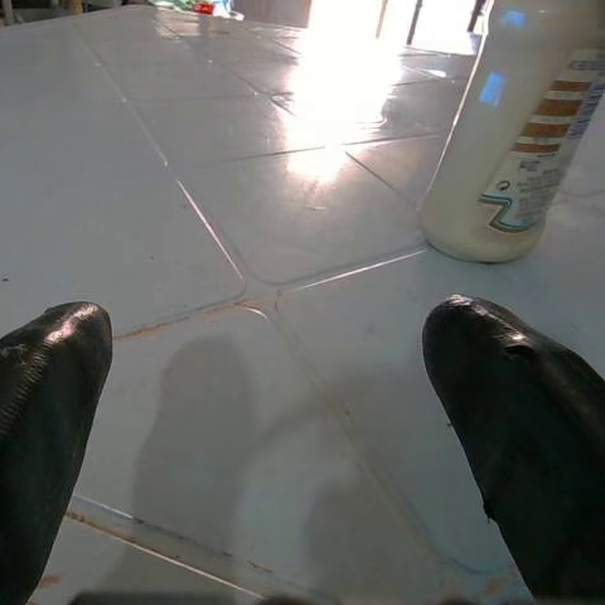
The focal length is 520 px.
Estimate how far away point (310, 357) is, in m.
0.17
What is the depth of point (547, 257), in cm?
23.4
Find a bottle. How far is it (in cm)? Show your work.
Position in the image: (518, 120)
Endpoints: (462, 99), (580, 141)
Size in the image = √((580 - 462)² + (141 - 99)²) = 125 px
Real size ≈ 4.6 cm
Distance = focal length · real size / size in the image = 520 · 4.6 / 125 = 19.1 cm
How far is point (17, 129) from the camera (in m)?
0.31
